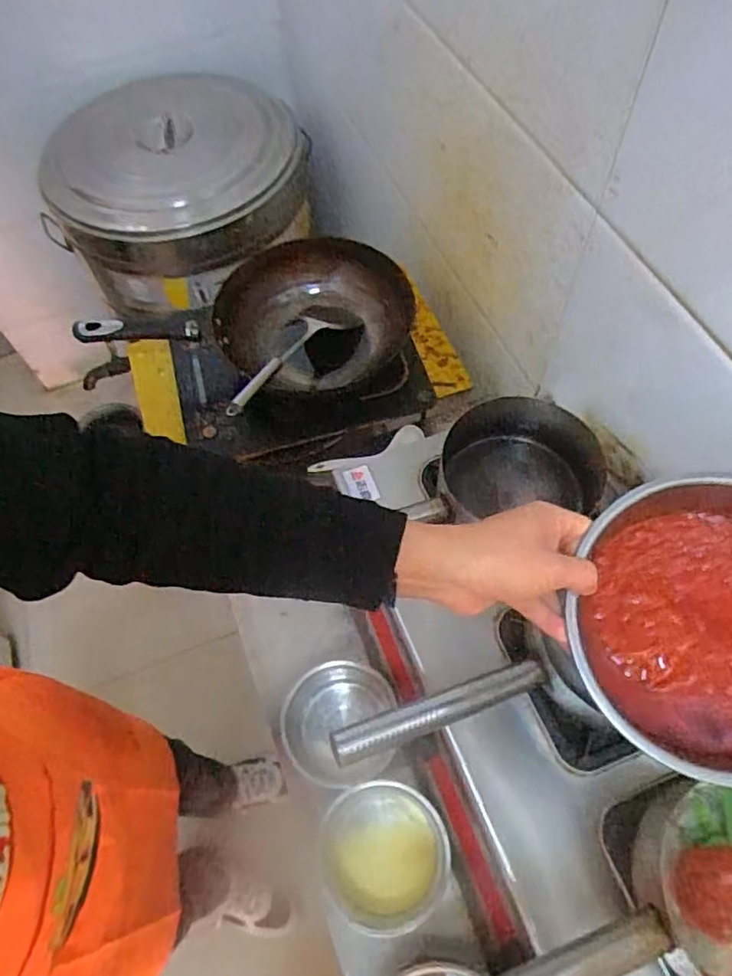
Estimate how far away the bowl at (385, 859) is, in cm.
65.9
